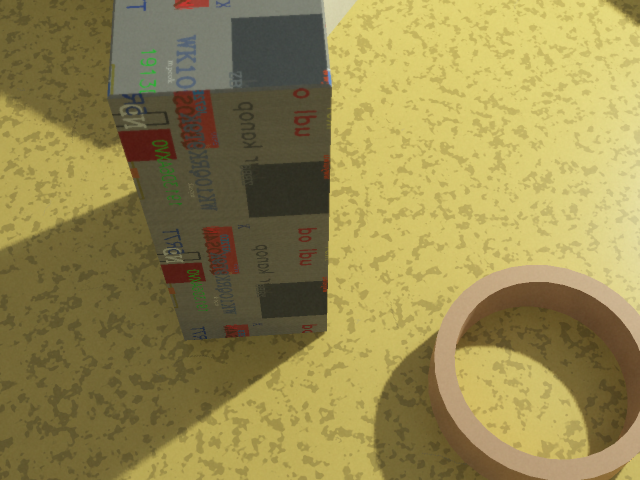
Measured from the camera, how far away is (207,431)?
1.217 feet

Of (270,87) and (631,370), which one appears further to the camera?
(631,370)

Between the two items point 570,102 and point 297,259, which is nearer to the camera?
point 297,259

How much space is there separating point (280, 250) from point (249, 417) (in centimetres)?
8.6

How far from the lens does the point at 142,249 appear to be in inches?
16.29

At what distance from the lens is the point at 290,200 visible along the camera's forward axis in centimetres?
29.8

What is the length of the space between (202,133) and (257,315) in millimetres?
127

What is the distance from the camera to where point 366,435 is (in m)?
0.370

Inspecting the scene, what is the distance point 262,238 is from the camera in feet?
1.045

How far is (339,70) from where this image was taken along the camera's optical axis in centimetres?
46.7

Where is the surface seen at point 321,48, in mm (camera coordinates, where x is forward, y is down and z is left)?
(255, -54, 0)

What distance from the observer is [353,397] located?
1.241ft

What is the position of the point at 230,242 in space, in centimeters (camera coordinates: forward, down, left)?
(31.9, 0.1, 3.2)

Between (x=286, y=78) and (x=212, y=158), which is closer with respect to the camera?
(x=286, y=78)

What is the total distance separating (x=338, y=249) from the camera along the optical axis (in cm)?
41.4

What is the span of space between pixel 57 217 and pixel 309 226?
162mm

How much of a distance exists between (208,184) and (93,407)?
13.9 cm
